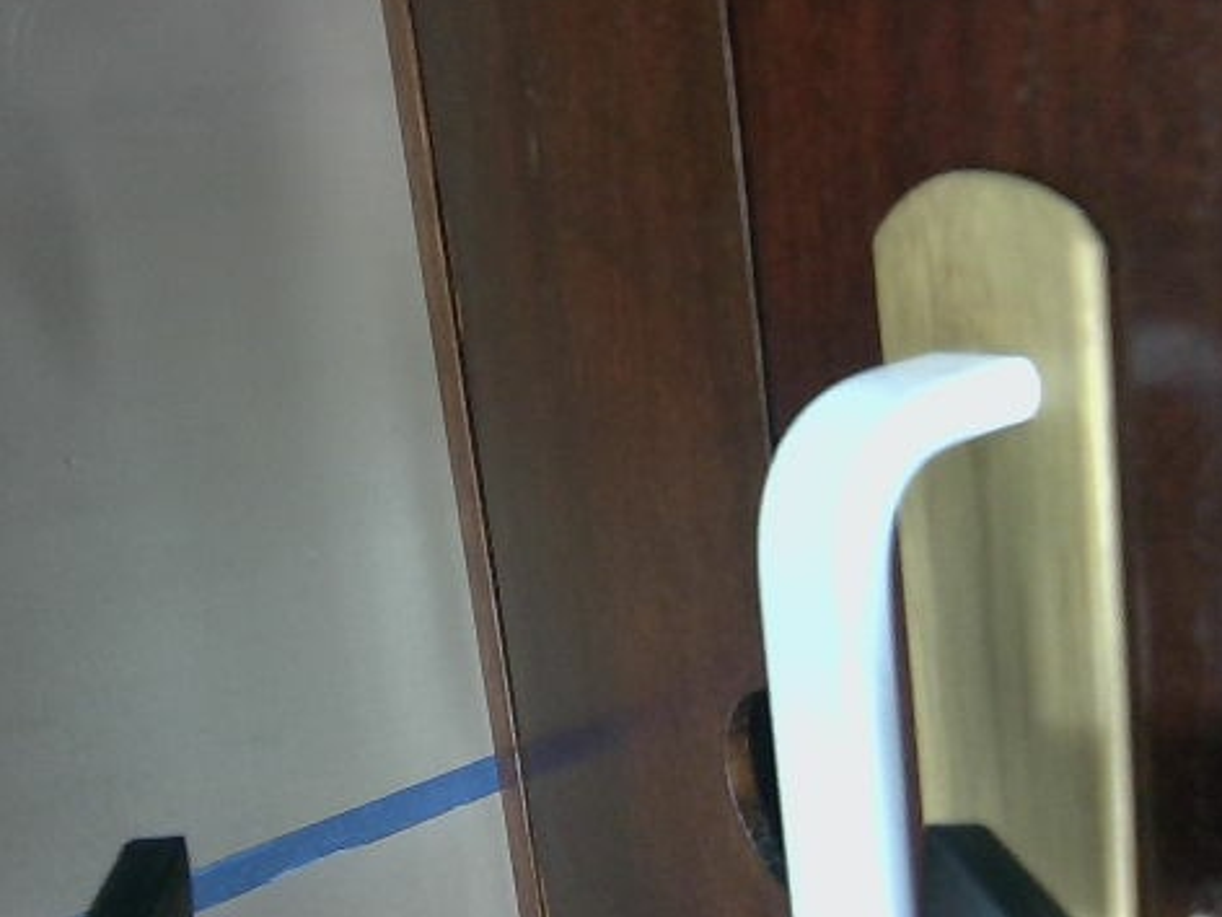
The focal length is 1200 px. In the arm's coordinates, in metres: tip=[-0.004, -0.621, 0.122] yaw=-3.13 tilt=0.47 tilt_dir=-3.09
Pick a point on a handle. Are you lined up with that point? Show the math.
Handle: pixel (840, 708)
Spot straight below the gripper: (266, 640)
Offset right in the picture ≈ 0.015 m
Offset up in the picture ≈ 0.029 m (as if seen from straight overhead; perspective puts the point's pixel below the landing spot)
Picture right, in the arm's axes = (cos(yaw), sin(yaw)) = (cos(-3.13), sin(-3.13)) = (-1.000, -0.012)
Picture up, in the arm's axes = (-sin(yaw), cos(yaw)) = (0.012, -1.000)
Move = offset right * picture right + offset up * picture up = 0.015 * (-1.000, -0.012) + 0.029 * (0.012, -1.000) = (-0.015, -0.029) m
Target = tip + move = (-0.004, -0.621) + (-0.015, -0.029) = (-0.019, -0.650) m
Length of the move = sqrt((-0.015)^2 + (-0.029)^2) = 0.033 m
Lined up (within 0.02 m)? 0.033 >= 0.02, so no
